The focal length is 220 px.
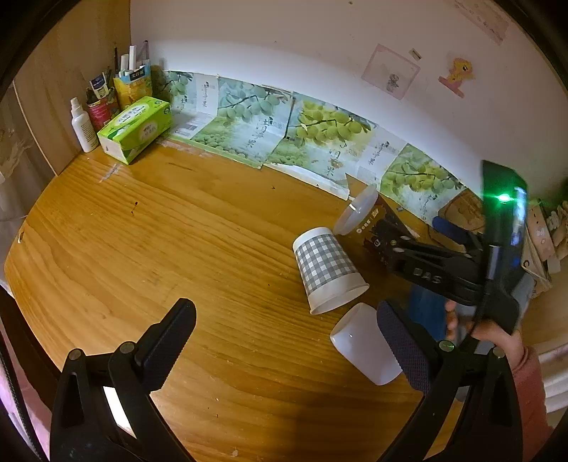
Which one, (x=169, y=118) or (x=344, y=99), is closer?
(x=344, y=99)

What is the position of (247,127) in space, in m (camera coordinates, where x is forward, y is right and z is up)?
(0.392, -0.073, 0.219)

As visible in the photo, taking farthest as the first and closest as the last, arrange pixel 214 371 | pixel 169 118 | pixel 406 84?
1. pixel 169 118
2. pixel 406 84
3. pixel 214 371

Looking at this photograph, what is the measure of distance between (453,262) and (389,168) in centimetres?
30.1

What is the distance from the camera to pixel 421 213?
376 mm

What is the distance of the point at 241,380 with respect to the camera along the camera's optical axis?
200 millimetres

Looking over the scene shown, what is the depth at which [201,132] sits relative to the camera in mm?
364

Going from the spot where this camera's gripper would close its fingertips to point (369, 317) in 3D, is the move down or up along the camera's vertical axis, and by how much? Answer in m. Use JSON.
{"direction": "down", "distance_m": 0.051}

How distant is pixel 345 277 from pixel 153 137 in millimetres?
396

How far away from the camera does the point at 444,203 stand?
1.190ft

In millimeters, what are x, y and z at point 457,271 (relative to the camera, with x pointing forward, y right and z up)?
(111, 116, -23)

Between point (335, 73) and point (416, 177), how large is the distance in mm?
243

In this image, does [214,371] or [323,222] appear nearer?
[214,371]

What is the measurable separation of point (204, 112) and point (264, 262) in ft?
1.18

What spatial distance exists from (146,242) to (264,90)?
31.1 centimetres

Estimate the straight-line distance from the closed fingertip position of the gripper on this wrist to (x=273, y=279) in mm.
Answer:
134

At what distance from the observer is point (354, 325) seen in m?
0.20

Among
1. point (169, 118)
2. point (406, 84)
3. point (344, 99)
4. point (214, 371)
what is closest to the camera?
point (214, 371)

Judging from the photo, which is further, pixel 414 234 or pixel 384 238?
pixel 414 234

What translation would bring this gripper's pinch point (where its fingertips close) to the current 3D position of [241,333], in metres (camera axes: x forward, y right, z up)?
(0.095, -0.047, -0.073)

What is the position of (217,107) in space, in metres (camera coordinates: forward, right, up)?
(0.379, -0.138, 0.269)

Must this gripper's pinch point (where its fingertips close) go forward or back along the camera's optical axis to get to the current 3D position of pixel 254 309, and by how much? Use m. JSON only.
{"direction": "forward", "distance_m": 0.111}

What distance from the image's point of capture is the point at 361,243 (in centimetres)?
27.0

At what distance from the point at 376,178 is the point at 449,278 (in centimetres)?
31.7

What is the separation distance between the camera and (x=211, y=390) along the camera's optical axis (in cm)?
18.7

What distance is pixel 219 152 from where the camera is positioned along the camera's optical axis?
346mm

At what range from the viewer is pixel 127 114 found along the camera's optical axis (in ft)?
0.90
